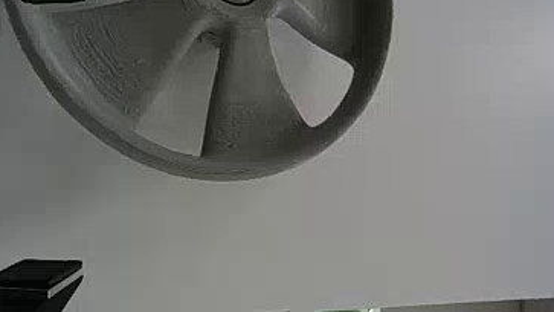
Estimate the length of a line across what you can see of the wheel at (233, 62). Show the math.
Physical size ≈ 25.9 cm
Endpoints: (32, 62), (383, 62)
Size in pixels = 383 - 32 = 351 px
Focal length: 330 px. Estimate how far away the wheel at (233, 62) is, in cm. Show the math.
Depth = focal length · physical size / size in pixels = 330 · 25.9 / 351 = 24.4 cm
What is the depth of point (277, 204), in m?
0.345
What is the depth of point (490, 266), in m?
0.397
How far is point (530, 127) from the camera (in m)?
0.424
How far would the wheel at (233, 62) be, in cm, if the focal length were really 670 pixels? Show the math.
Depth = focal length · physical size / size in pixels = 670 · 25.9 / 351 = 49.4 cm
